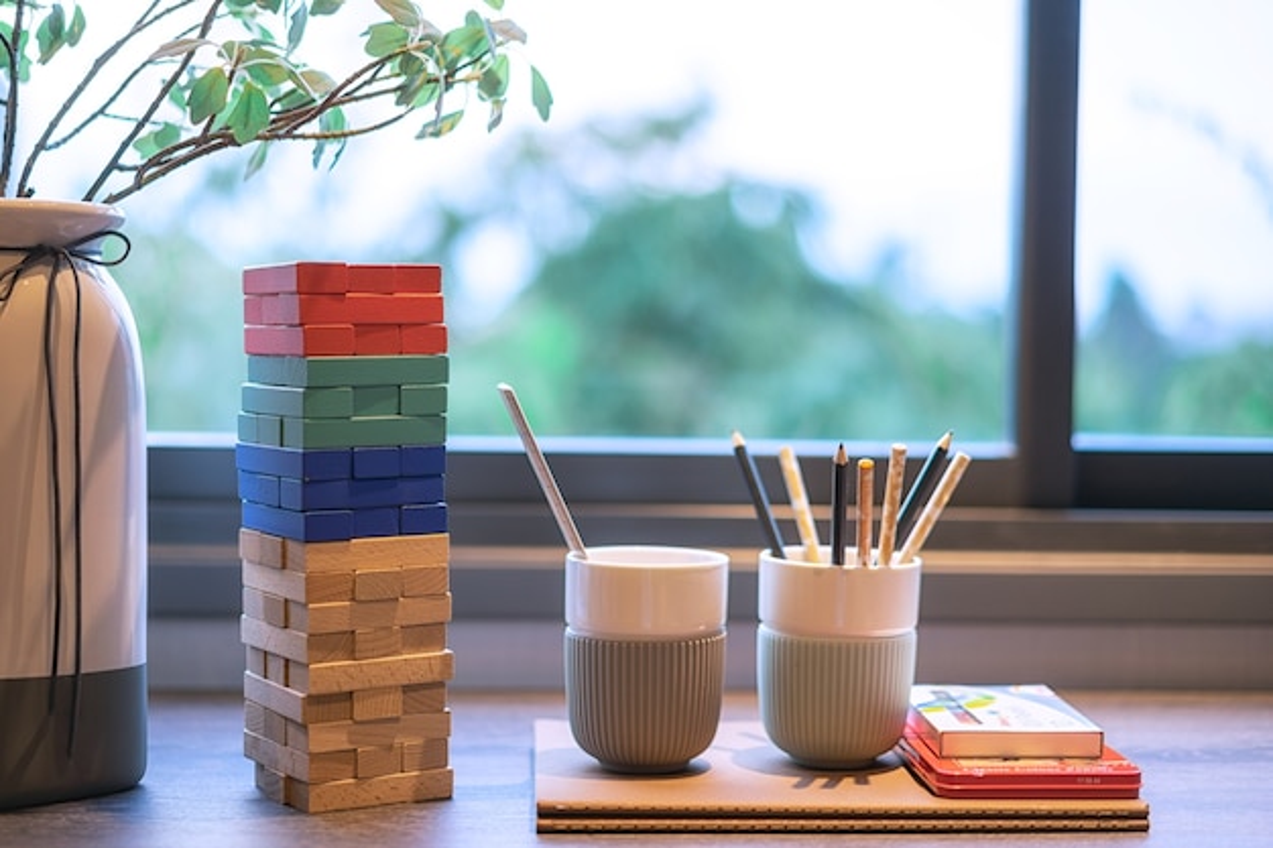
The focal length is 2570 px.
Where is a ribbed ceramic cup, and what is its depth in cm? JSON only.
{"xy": [834, 657], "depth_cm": 127.5}
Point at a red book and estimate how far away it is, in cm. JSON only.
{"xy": [1021, 773], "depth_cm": 123.9}
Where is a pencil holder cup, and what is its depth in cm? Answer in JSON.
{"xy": [645, 653], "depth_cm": 125.6}
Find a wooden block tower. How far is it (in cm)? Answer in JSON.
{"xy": [346, 535], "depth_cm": 123.6}
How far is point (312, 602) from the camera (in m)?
1.226
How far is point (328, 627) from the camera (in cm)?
122.8
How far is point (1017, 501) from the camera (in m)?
1.633
